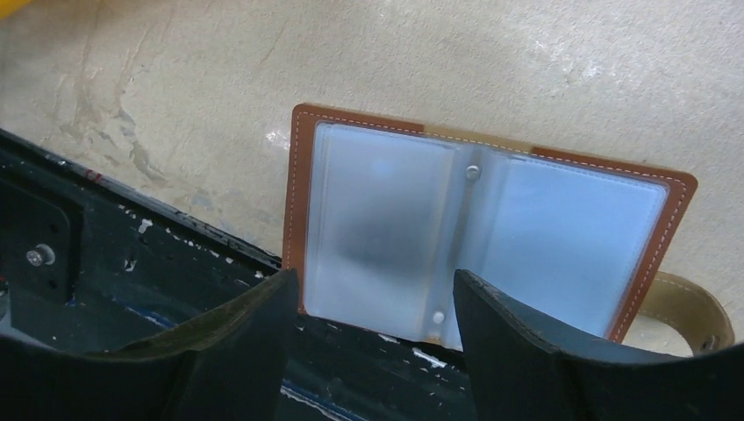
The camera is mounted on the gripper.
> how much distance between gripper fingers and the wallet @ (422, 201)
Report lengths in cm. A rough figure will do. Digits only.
4
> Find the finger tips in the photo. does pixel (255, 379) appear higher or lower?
lower
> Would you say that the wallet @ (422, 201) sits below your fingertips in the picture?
no
